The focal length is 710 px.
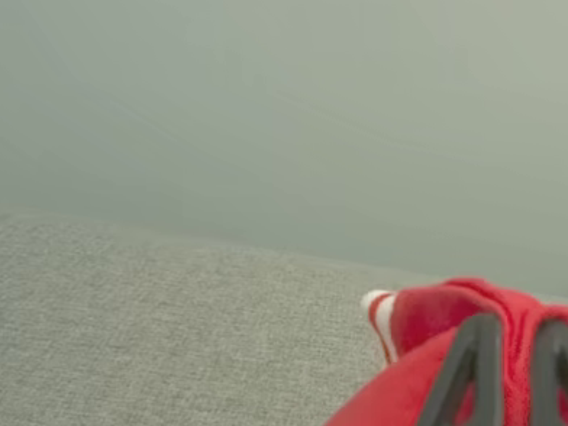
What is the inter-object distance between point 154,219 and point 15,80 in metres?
0.147

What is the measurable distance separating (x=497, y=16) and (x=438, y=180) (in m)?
0.144

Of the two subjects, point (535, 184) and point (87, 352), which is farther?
point (535, 184)

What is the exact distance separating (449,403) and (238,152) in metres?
0.558

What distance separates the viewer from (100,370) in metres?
0.266

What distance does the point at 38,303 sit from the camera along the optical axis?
0.978 ft

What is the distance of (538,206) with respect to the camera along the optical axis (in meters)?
0.602

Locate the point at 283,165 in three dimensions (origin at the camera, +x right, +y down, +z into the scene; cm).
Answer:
(0.2, -3.9, 63.0)

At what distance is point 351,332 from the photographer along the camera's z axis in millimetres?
294

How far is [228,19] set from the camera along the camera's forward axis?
579mm

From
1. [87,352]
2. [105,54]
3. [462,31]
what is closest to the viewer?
[87,352]

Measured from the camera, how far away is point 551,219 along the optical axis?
0.605 metres

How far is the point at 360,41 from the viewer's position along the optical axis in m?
0.566

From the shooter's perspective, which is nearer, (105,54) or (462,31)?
(462,31)

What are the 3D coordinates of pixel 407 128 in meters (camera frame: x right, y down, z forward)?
(0.101, -0.071, 0.592)

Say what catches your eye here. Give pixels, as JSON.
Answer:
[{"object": "red cloth", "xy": [519, 329]}]

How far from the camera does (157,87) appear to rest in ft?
2.030

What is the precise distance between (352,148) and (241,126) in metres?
0.091
